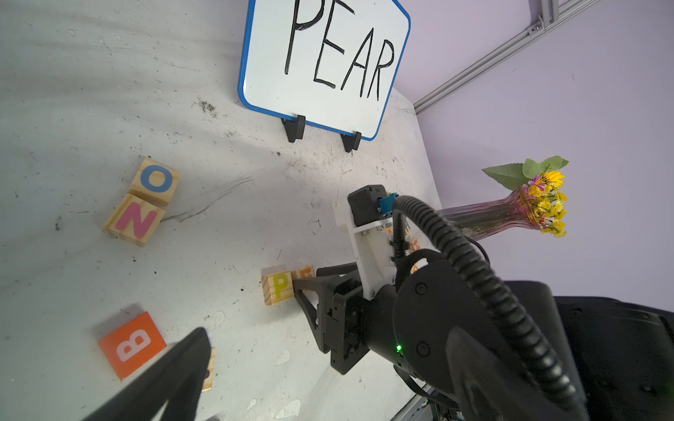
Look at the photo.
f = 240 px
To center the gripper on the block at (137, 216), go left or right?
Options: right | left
left
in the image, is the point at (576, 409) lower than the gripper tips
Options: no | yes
yes
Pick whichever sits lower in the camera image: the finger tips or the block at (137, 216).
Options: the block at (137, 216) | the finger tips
the finger tips
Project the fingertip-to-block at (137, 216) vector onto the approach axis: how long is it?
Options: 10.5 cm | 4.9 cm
10.5 cm
